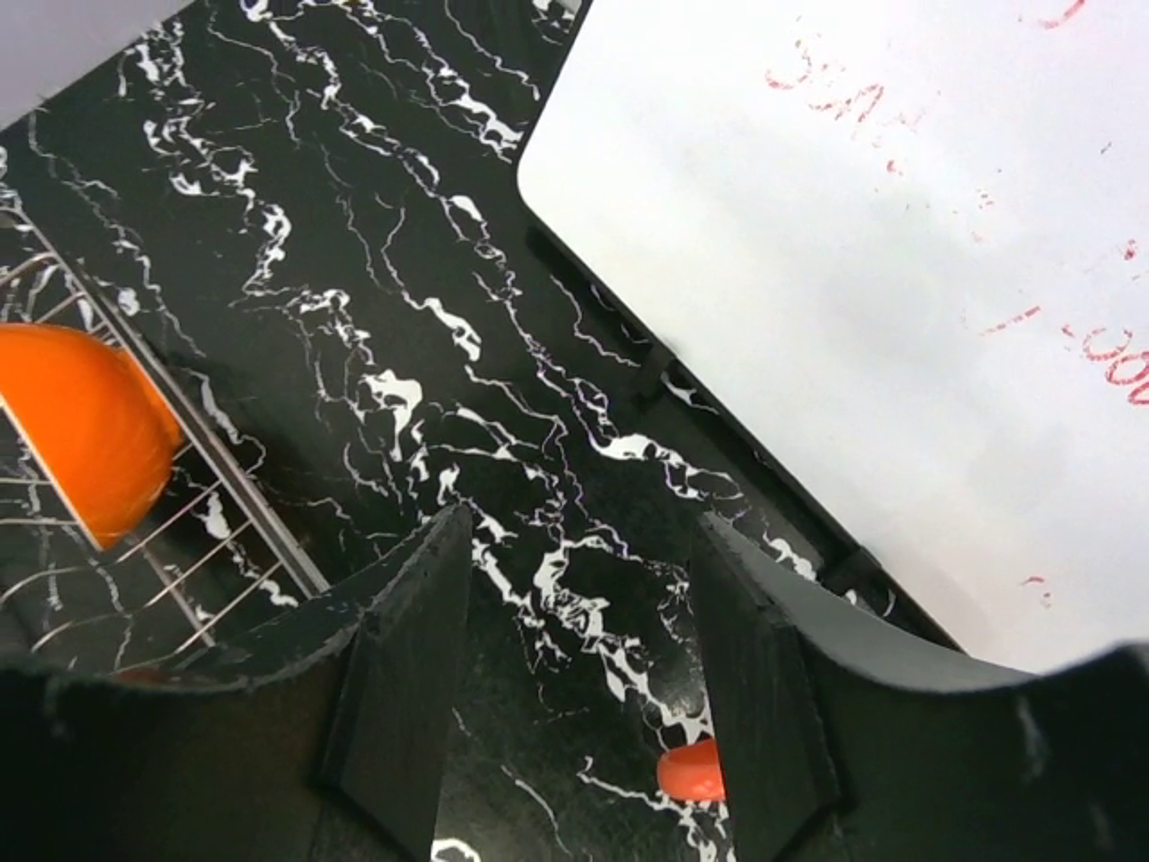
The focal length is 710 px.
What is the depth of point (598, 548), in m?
0.383
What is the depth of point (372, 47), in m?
0.491
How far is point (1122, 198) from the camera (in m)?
0.246
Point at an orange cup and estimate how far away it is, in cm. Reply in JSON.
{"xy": [90, 413], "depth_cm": 30.5}
